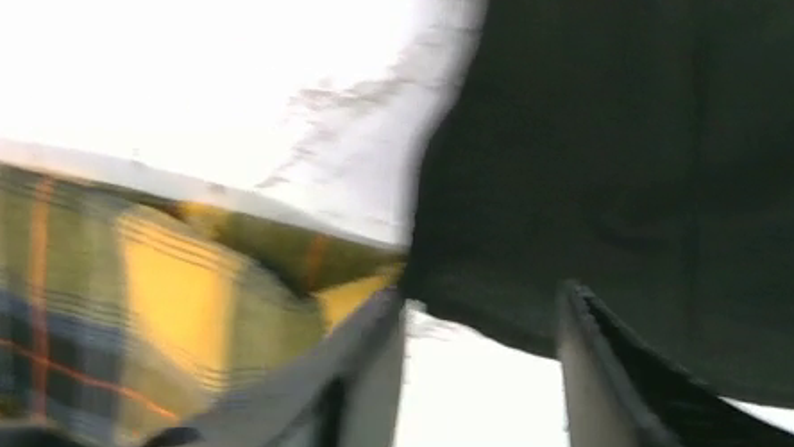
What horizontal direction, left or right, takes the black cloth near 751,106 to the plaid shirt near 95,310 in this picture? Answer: left
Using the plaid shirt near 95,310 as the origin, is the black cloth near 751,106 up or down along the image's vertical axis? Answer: up
